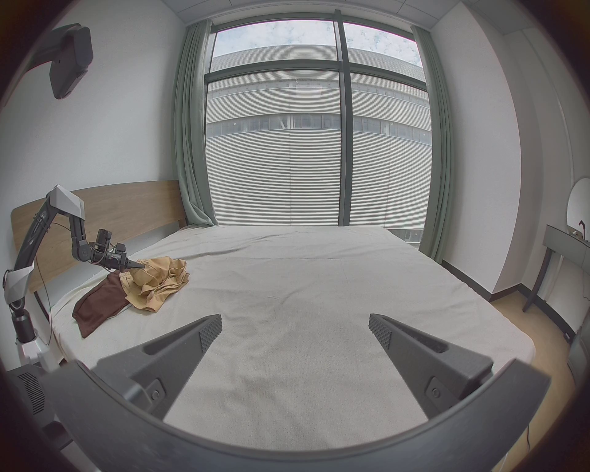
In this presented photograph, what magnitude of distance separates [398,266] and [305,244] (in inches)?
21.69

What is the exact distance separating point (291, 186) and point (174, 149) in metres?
1.244

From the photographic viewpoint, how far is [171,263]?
22.72 inches

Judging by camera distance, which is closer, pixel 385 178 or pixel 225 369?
pixel 225 369

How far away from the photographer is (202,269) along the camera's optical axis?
2.233 feet

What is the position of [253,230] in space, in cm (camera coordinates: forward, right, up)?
(129.5, -34.0, 4.3)

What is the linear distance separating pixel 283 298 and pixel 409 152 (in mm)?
1742

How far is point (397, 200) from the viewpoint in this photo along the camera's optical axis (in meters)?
1.409

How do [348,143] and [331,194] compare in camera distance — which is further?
[331,194]

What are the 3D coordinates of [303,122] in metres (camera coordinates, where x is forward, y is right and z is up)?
(1.313, 0.083, 1.080)

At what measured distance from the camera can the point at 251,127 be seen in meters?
1.316

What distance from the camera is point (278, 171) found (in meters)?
1.444

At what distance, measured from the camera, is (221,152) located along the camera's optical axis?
4.495ft

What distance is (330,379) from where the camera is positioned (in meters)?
0.251

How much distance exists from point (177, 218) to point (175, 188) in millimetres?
297

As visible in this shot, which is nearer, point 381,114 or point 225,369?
point 225,369

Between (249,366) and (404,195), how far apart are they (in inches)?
70.03

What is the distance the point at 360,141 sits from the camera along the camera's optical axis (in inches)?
50.29

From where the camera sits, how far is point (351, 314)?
426mm

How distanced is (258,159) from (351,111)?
0.978 meters

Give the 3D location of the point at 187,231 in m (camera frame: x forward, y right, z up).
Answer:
(1.250, -0.958, 0.041)
